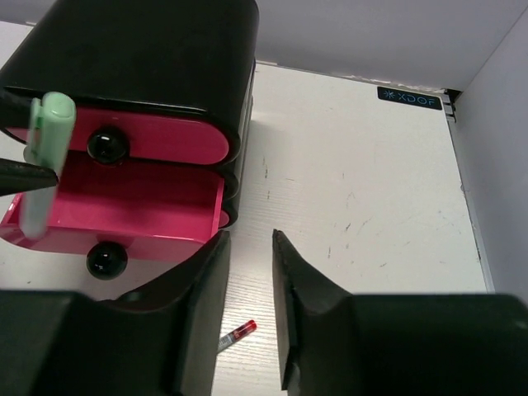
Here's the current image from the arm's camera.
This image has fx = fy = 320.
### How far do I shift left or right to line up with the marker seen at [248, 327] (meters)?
0.009 m left

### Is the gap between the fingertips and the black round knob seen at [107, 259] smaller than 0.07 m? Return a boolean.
false

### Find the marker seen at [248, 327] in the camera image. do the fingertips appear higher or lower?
higher

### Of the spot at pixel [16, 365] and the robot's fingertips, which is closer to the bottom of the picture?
the spot at pixel [16, 365]

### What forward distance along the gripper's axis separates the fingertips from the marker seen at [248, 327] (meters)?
about 0.025 m

